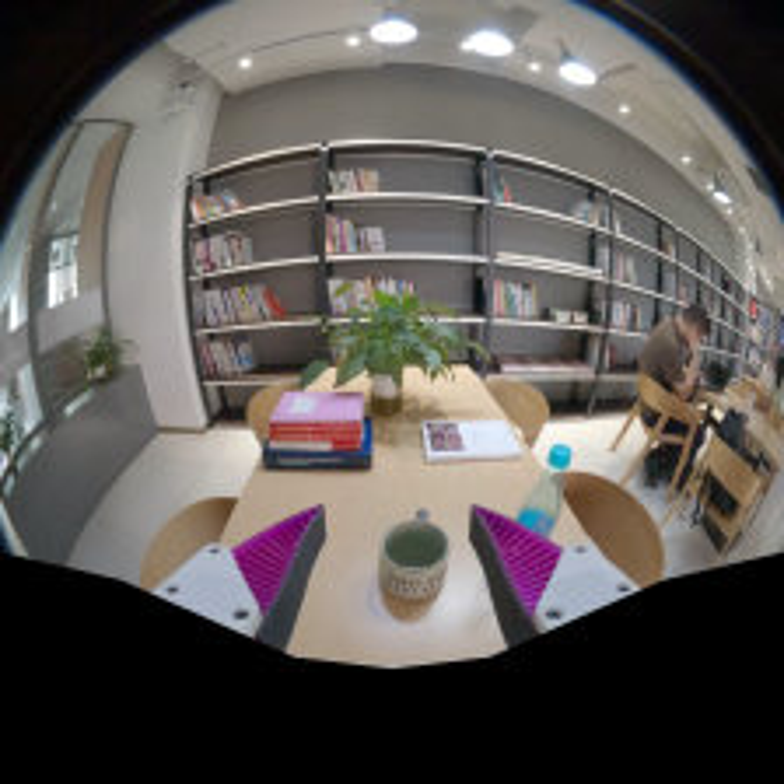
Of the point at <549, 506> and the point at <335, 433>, the point at <549, 506> is higher.
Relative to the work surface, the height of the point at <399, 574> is 7.8 cm.
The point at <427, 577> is 7.4 cm above the work surface.
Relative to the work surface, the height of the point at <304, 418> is 11.7 cm.
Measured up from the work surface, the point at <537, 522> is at 12.8 cm.
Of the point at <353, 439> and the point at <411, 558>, the point at <353, 439> is higher.
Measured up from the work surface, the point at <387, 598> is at 0.0 cm.
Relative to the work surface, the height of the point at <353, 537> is 0.0 cm.
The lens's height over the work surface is 43.3 cm.
